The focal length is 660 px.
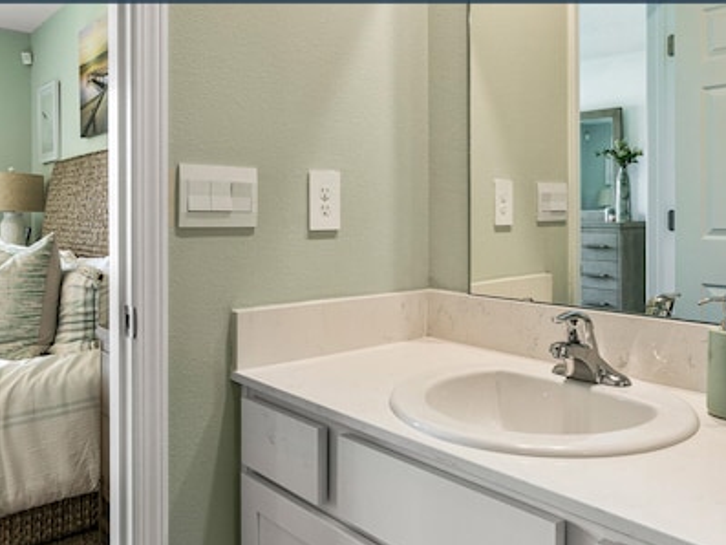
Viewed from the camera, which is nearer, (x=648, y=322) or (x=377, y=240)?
(x=648, y=322)

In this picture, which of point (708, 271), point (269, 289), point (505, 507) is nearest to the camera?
point (505, 507)

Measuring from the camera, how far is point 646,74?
118 centimetres

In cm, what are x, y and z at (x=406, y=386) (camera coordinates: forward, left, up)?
(105, -7, -18)

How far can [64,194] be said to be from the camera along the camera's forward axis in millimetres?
3689

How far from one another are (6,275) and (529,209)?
196cm

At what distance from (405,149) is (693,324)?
2.39ft

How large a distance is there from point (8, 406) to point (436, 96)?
165cm

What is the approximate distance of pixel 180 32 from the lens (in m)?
1.17

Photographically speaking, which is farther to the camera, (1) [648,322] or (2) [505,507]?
(1) [648,322]

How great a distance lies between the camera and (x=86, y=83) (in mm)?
3564

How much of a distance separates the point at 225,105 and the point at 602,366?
0.81 m

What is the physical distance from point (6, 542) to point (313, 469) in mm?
1676

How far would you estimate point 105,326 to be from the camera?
2407mm

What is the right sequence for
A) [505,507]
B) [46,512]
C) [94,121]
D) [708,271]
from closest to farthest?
[505,507] < [708,271] < [46,512] < [94,121]

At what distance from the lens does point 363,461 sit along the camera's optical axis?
95 cm

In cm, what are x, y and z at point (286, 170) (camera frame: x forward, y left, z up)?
(130, 15, 20)

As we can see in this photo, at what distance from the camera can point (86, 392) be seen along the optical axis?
7.39 ft

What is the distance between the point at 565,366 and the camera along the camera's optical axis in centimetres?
112

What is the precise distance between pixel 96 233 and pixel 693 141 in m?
2.84

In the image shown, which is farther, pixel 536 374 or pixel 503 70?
pixel 503 70

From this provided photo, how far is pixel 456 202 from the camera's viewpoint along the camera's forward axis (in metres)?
1.52

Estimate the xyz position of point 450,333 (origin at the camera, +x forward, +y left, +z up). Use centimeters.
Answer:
(149, -20, -14)
